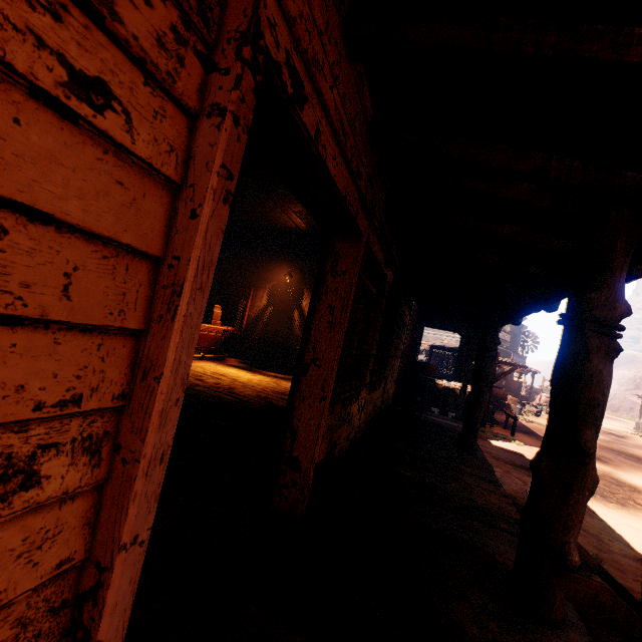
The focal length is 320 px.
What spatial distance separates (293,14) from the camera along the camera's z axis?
1.27 m

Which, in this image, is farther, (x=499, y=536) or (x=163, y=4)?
(x=499, y=536)

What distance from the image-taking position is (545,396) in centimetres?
3762

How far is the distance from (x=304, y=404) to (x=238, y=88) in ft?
6.63

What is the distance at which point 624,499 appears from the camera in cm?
839

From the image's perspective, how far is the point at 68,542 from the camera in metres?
0.83

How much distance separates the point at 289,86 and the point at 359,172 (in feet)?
4.55

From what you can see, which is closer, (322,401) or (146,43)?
(146,43)

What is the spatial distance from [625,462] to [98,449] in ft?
63.5

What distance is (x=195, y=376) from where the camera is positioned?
639 centimetres

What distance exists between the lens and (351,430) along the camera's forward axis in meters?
4.21

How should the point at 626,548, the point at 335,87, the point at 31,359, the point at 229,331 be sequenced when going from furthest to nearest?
the point at 229,331
the point at 626,548
the point at 335,87
the point at 31,359

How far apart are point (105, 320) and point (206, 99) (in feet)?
2.26

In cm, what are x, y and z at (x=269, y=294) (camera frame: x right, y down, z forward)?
(-173, -89, 1077)

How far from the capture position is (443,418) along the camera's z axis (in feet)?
27.1

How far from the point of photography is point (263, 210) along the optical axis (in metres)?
7.51

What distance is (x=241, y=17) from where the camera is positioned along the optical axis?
932mm

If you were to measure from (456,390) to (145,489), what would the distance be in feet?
37.3

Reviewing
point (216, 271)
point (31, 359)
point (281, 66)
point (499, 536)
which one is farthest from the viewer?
point (216, 271)

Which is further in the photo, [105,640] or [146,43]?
[105,640]

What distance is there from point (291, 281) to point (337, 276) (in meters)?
8.20

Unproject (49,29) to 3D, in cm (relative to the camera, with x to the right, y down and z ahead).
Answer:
(-50, -54, 60)

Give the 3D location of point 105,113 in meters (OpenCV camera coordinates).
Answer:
(-0.47, -0.46, 0.71)
